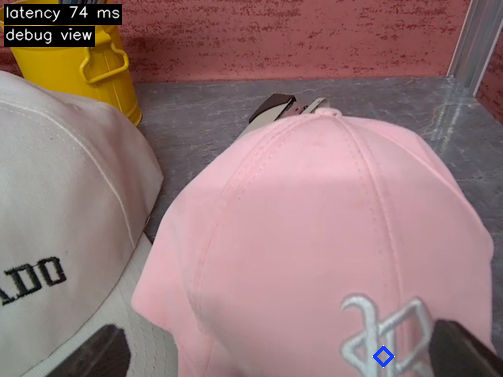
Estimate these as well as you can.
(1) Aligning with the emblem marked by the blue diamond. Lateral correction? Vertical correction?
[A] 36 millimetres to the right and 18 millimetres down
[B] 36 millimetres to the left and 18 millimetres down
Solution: [A] 36 millimetres to the right and 18 millimetres down
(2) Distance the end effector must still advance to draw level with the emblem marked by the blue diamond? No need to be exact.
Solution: 8 millimetres
